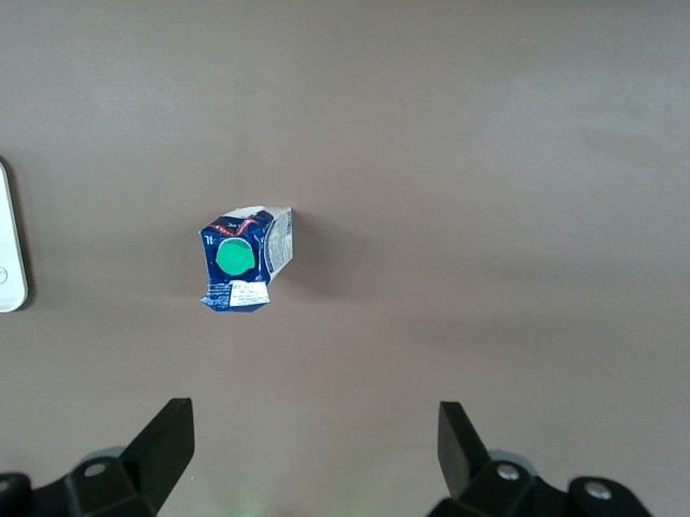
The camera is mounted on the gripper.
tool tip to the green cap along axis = 21.7 cm
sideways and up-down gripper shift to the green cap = left by 9.0 cm; up by 3.7 cm
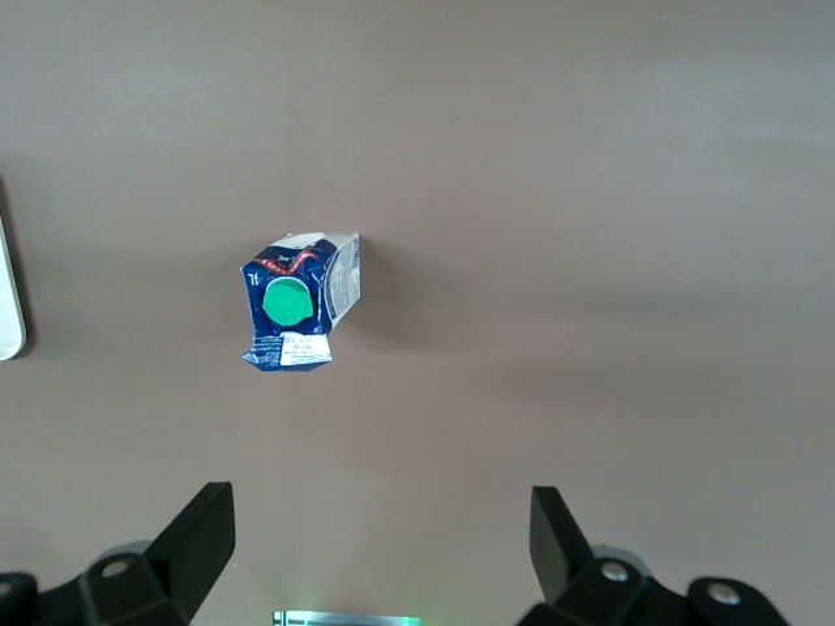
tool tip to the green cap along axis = 19.2 cm
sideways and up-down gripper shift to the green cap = left by 7.8 cm; up by 4.4 cm
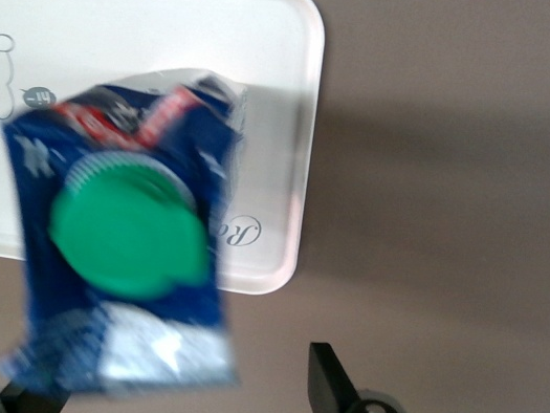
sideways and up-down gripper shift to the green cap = left by 1.6 cm; up by 5.9 cm
